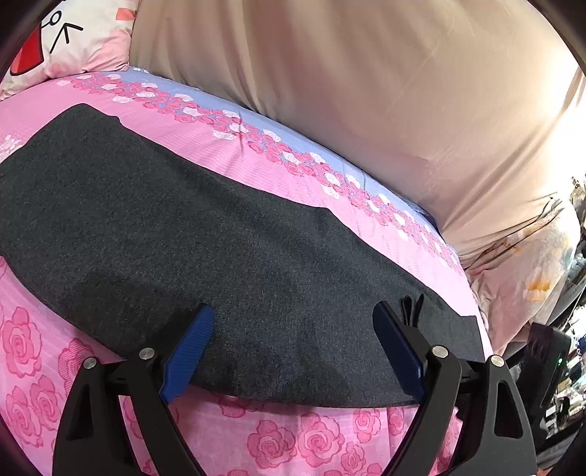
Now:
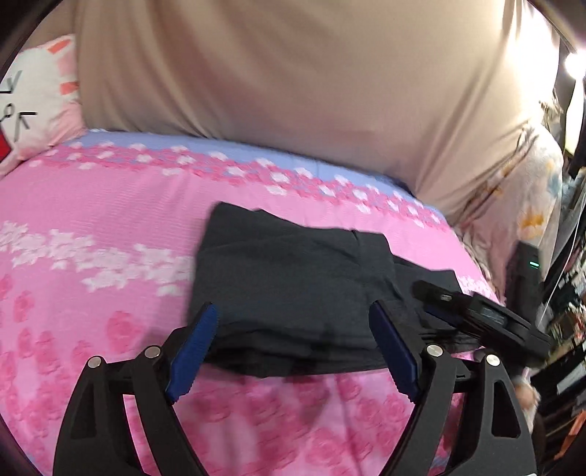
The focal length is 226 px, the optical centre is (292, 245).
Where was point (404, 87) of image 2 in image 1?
[469, 129]
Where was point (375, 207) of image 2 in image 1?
[411, 236]
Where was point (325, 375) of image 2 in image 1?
[379, 408]
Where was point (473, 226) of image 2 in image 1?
[483, 276]
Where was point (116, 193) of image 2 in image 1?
[155, 138]
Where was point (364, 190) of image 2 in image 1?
[402, 216]
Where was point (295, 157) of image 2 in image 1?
[345, 162]
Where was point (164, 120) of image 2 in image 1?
[219, 80]
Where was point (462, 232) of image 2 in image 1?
[471, 278]
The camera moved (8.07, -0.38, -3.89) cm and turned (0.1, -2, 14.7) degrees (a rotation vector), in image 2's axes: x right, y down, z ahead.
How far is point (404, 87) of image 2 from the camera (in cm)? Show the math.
Match in image 1: (469, 129)
Lens distortion: too large to triangulate
Depth by eye ≈ 36.9 cm
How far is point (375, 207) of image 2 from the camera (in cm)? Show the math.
Match in image 1: (411, 236)
Lens distortion: too large to triangulate
Depth by eye ≈ 48.9 cm
